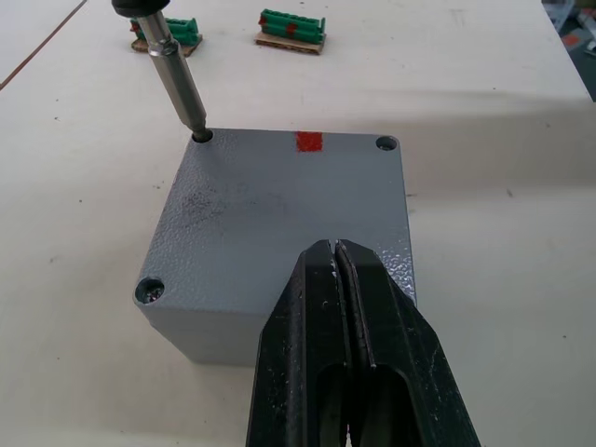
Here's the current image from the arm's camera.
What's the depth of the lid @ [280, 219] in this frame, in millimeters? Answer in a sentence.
The lid @ [280, 219] appears at a camera distance of 113 millimeters.
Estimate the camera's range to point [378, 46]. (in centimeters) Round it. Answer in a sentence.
In this image, the depth of point [378, 46] is roughly 27 centimeters.
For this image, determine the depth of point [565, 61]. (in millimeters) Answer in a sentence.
Seen from the camera, point [565, 61] lies at a depth of 261 millimeters.
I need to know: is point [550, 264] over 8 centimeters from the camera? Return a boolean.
true
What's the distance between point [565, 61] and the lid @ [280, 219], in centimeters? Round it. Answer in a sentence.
Point [565, 61] and the lid @ [280, 219] are 27 centimeters apart.
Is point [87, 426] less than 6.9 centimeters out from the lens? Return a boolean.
false
